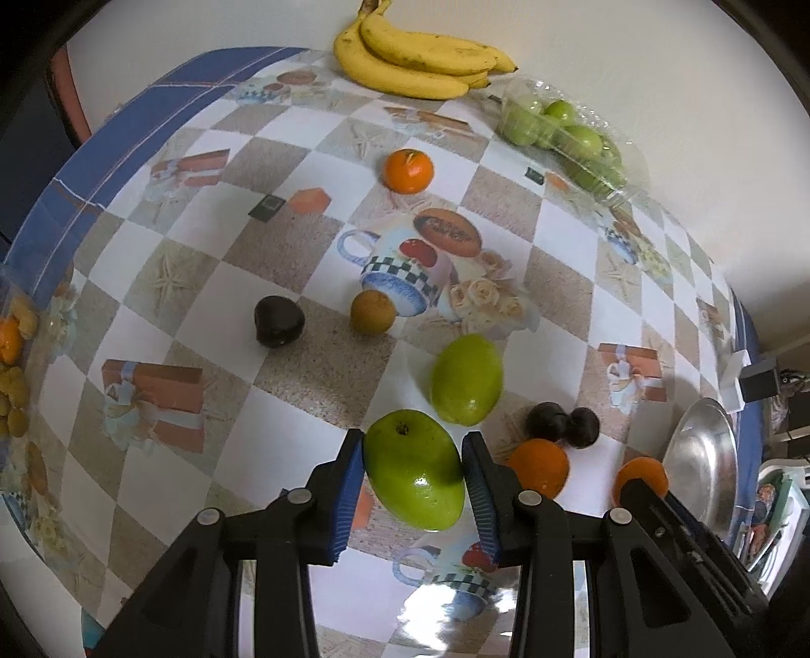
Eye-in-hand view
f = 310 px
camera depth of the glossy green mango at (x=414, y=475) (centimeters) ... 10
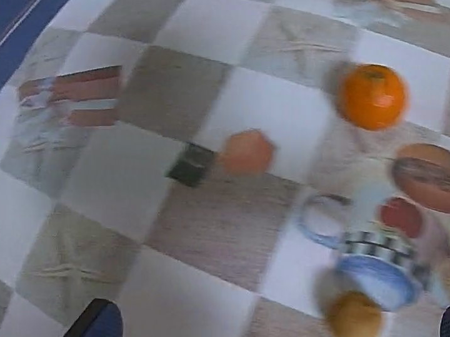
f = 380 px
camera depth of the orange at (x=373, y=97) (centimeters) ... 19
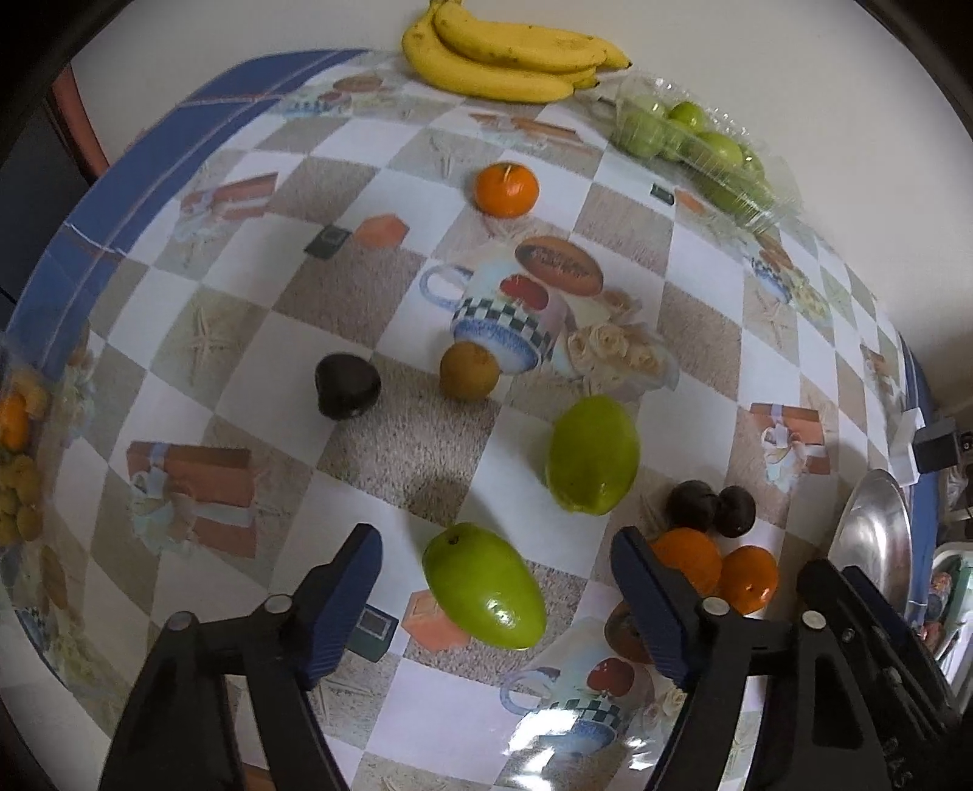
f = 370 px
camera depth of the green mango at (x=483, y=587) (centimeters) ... 12
